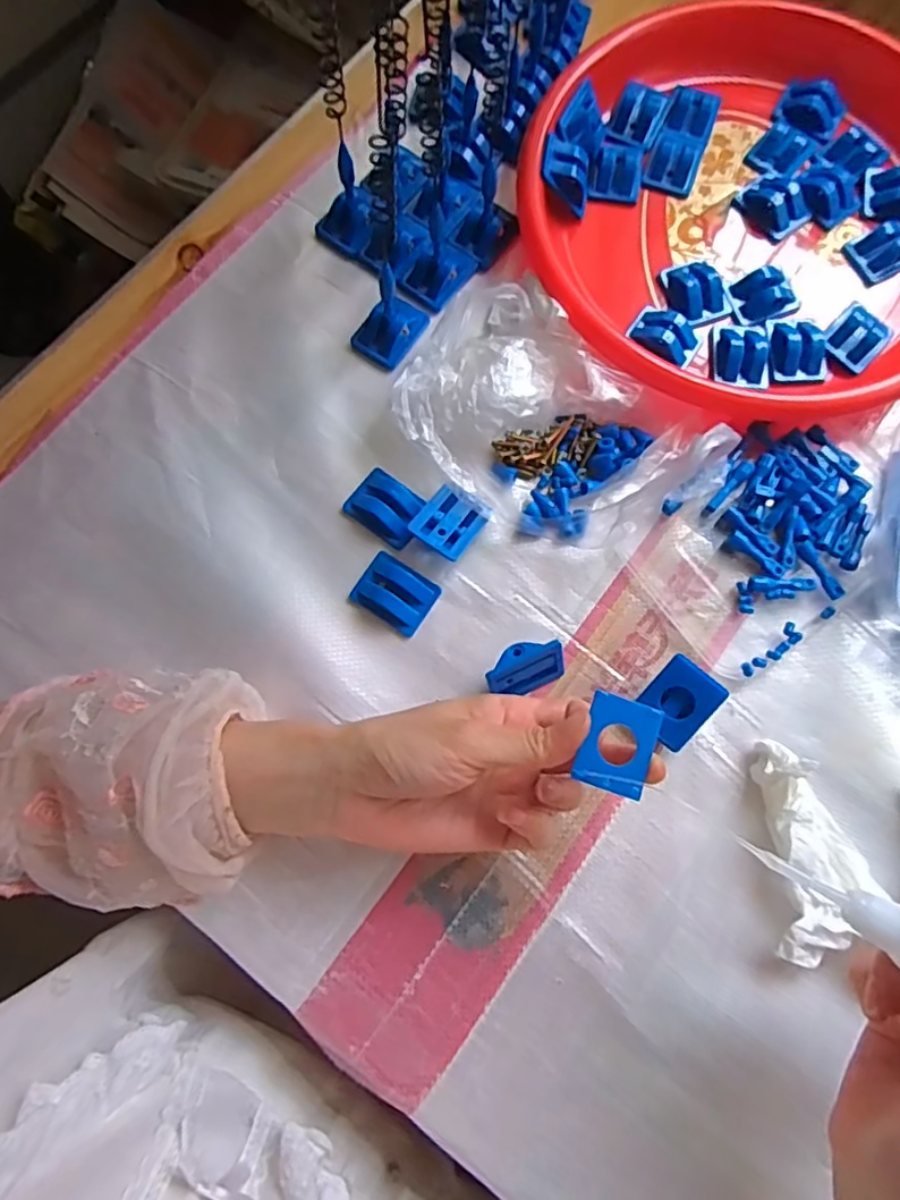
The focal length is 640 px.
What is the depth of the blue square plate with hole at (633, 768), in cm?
28.3
